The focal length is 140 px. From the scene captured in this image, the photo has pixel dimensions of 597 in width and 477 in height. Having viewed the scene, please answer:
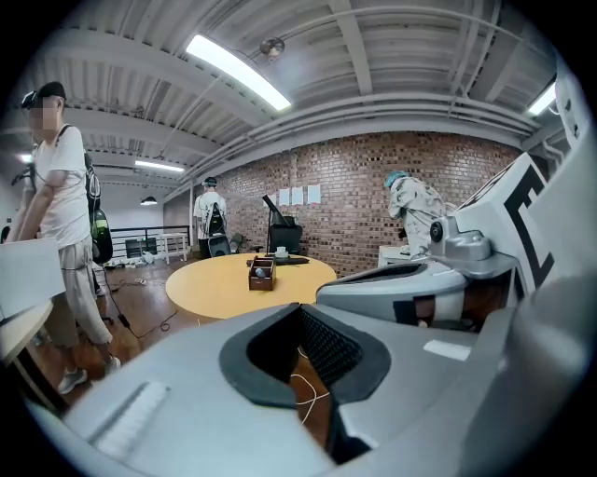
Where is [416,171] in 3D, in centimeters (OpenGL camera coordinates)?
(159.5, 86.3, -146.0)

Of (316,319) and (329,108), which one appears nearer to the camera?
(316,319)

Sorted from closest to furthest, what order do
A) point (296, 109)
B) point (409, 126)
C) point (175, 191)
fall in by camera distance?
1. point (409, 126)
2. point (296, 109)
3. point (175, 191)

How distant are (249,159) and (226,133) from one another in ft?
2.683

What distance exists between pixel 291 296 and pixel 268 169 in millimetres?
2648

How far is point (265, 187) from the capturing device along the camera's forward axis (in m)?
2.665

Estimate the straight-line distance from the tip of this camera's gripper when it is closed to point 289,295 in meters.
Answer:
0.481

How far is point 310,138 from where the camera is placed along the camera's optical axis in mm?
2136

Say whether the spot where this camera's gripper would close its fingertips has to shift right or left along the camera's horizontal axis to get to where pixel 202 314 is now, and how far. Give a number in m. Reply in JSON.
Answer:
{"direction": "left", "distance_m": 0.318}

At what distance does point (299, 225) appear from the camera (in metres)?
2.047

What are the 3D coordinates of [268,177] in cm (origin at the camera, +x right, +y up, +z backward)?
(-57.6, 115.0, -261.0)

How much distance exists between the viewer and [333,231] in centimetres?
210.2

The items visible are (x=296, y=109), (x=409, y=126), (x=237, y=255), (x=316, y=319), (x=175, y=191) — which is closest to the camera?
(x=316, y=319)

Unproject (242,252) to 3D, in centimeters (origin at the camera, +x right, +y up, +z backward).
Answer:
(-129.0, -39.7, -313.3)

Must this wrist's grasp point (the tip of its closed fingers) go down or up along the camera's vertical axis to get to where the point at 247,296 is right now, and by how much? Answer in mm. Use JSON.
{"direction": "down", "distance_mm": 193}

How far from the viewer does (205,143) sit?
255.5 cm

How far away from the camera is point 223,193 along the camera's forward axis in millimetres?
3359

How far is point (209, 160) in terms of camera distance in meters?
2.983

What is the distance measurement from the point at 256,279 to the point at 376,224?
1795mm

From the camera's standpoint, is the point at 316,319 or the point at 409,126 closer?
the point at 316,319

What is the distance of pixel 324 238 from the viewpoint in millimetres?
2186

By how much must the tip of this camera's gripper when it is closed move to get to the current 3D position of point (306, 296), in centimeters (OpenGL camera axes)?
(2.8, -19.3, -43.2)

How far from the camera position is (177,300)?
0.422 meters

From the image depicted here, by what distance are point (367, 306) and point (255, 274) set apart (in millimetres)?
605

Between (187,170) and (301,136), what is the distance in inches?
139.30

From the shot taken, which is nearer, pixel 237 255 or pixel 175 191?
pixel 237 255

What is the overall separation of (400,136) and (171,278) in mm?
2875
